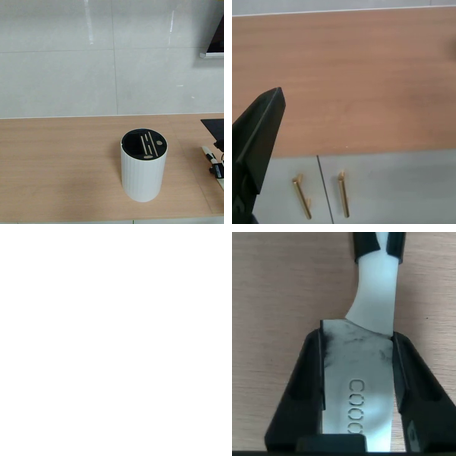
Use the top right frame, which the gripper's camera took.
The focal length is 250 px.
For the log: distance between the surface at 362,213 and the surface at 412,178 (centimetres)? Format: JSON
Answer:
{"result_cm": 17.4}
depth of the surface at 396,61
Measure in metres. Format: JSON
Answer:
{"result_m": 0.562}
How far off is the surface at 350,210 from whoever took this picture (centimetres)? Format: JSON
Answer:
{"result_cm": 53.9}
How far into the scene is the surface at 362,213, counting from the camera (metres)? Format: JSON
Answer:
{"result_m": 0.552}
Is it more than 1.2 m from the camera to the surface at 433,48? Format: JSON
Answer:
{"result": false}
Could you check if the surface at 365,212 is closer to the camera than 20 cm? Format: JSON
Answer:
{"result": false}
